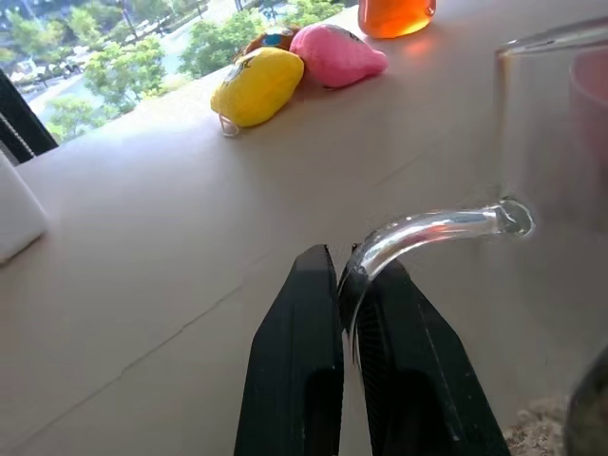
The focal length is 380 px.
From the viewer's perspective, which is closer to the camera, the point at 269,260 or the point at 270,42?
the point at 269,260

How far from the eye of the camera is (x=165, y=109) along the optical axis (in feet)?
1.593

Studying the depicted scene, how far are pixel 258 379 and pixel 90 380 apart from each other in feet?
0.505

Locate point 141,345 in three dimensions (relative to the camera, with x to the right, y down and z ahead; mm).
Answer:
(-79, 59, 182)

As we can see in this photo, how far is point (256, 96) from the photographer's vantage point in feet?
1.143

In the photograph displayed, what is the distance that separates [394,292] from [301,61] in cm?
34.6

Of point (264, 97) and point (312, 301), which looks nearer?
point (312, 301)

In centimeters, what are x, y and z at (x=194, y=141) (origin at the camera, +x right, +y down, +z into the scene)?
(-10.8, -8.2, 37.0)

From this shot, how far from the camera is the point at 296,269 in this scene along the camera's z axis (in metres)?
0.082

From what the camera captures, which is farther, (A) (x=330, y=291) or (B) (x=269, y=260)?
(B) (x=269, y=260)

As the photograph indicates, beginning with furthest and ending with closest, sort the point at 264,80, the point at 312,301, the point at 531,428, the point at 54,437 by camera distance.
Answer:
the point at 264,80 → the point at 54,437 → the point at 531,428 → the point at 312,301

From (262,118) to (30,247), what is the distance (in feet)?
0.721

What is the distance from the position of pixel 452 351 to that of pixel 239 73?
1.127 ft

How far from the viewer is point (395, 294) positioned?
0.074m

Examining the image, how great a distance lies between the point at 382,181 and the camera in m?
0.227

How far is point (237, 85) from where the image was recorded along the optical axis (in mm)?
348

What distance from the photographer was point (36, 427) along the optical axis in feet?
0.536

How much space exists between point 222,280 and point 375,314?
0.142 m

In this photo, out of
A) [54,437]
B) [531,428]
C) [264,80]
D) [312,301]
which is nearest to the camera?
[312,301]

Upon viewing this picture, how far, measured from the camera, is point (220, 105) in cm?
35.6

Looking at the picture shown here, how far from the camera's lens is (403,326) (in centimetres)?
6.7

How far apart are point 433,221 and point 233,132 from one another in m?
0.302

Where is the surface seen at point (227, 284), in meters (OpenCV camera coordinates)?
(-0.040, 0.031, 0.197)
